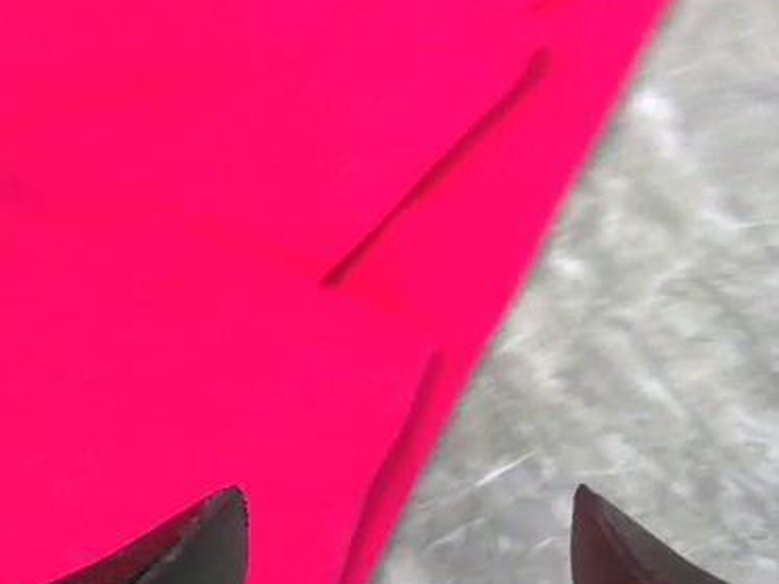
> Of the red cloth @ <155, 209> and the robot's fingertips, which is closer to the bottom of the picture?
The robot's fingertips are closer to the bottom edge than the red cloth @ <155, 209>.
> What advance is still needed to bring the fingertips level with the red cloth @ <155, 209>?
That'd be 0.09m.
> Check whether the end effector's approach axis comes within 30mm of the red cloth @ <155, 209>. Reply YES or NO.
NO
